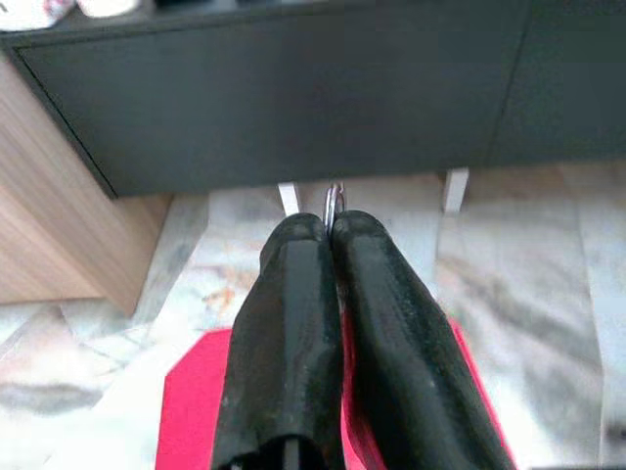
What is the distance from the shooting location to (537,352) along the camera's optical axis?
2.458ft

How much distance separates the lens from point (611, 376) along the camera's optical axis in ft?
2.320

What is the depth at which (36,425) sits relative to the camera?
775 millimetres

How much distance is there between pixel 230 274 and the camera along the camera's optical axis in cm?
95.3

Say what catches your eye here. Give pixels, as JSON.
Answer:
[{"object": "thin metal ring", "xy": [334, 200]}]

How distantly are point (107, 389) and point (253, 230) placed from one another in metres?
0.476

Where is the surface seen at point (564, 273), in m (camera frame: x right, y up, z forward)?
(0.540, -0.090, 0.843)

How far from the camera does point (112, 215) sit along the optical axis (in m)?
0.851

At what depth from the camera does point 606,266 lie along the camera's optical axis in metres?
0.841

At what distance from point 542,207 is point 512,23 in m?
0.530

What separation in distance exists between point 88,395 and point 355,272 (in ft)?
3.034

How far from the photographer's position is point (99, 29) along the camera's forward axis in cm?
57.8

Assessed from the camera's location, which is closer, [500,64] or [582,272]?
[500,64]

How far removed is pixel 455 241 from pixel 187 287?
0.641 meters

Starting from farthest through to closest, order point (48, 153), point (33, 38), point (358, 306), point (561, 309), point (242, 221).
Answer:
point (242, 221) → point (561, 309) → point (48, 153) → point (33, 38) → point (358, 306)

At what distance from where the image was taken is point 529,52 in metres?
0.601

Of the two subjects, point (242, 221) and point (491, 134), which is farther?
point (242, 221)

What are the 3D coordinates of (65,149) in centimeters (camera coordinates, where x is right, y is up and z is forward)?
(-45.2, 15.0, 72.6)
